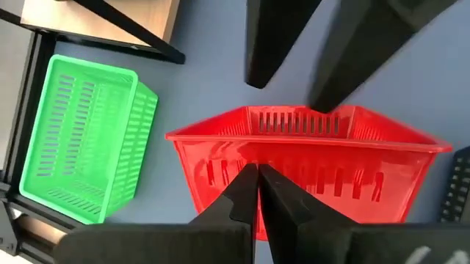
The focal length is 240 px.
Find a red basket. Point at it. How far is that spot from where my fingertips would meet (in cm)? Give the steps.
Where the fingertips would meet: at (258, 175), depth ~ 11.0 cm
Red basket: at (351, 155), depth ~ 9.7 cm
Forward = object depth - fingertip depth = 9.7 - 11.0 = -1.3 cm
Right of the fingertips ~ 3.7 cm
Down from the fingertips ~ -1.0 cm
Total distance = sqrt(forward**2 + right**2 + down**2) = sqrt((-1.3)**2 + 3.7**2 + (-1.0)**2) = 4.0 cm
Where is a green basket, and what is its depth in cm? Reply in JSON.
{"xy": [97, 108], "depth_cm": 29.7}
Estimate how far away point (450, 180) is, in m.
0.196
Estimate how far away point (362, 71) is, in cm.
7.4
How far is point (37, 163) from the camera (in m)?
0.261
